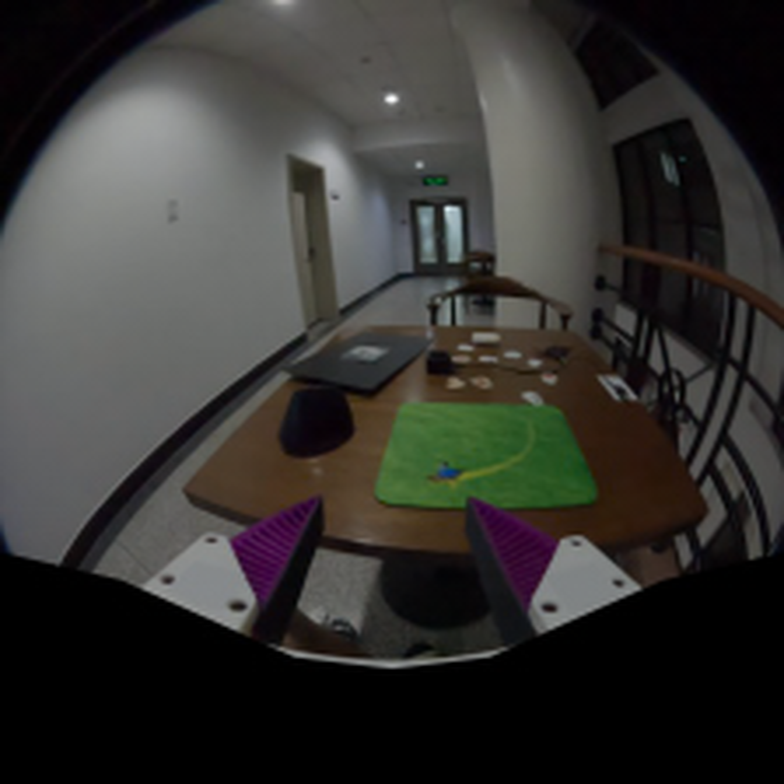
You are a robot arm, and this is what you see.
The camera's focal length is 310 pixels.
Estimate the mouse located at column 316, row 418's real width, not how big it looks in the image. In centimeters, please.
~9.7 cm.
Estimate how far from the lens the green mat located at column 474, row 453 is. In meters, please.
~0.370 m.
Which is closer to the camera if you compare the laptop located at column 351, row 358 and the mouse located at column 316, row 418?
The mouse.
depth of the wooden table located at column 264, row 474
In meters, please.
~0.360 m.
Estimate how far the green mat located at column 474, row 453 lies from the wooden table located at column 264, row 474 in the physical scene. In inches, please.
~10.6 in.
